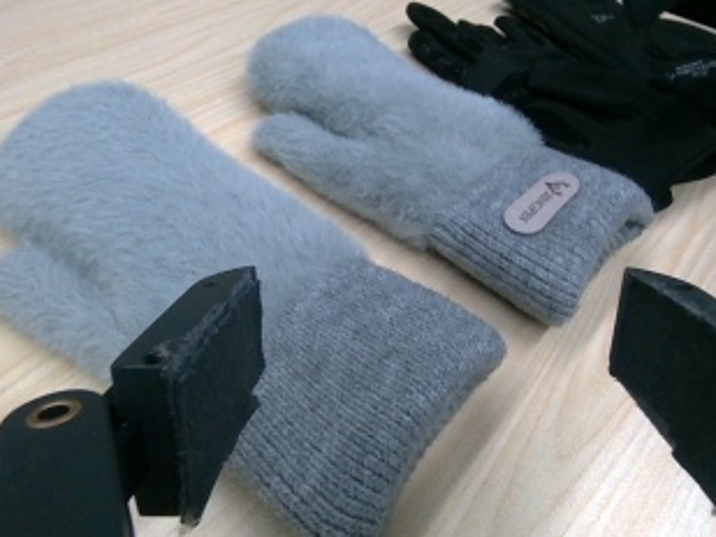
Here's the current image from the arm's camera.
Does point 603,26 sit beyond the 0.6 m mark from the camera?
No
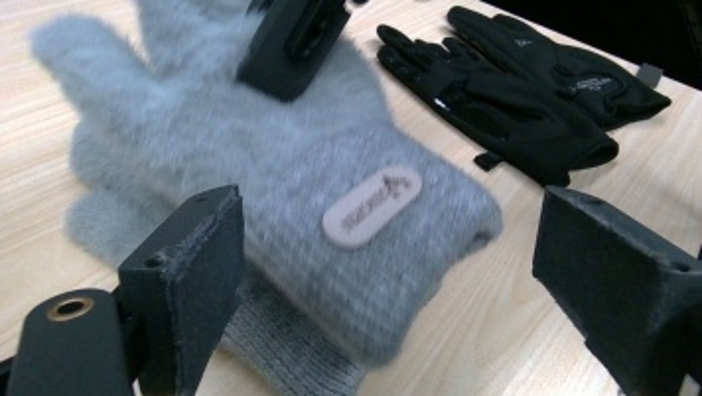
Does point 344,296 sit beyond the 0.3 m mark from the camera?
No
